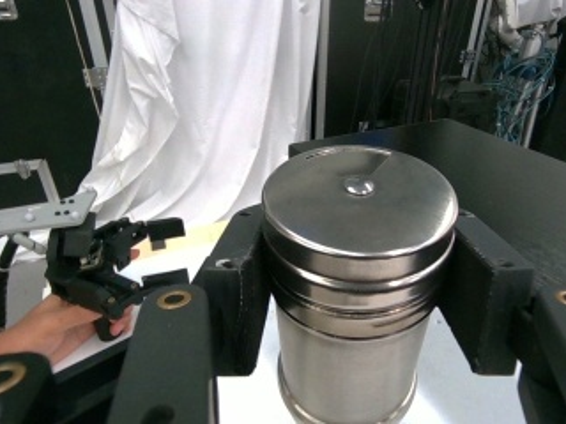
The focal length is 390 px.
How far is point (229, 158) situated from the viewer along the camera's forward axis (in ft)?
5.934

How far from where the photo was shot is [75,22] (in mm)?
1473

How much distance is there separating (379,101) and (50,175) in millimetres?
1628

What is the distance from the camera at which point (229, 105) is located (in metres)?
1.754

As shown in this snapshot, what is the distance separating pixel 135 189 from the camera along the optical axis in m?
1.741

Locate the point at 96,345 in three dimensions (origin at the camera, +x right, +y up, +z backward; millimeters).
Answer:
(-200, -144, -430)

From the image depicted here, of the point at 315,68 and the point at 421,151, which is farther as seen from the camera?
the point at 315,68

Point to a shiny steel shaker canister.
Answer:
(358,283)

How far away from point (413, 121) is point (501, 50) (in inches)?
56.37

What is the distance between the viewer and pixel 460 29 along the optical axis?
83.34 inches

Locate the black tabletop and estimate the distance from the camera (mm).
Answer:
[559,212], 238 mm

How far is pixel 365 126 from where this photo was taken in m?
2.140

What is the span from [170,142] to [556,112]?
203.1cm

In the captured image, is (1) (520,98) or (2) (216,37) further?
(1) (520,98)

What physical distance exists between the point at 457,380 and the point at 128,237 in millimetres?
375

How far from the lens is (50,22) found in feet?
4.766

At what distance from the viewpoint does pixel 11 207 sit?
1.730 metres

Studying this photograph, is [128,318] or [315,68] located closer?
[128,318]

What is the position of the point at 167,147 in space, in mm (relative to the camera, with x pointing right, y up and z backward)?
(-510, 288, -1755)
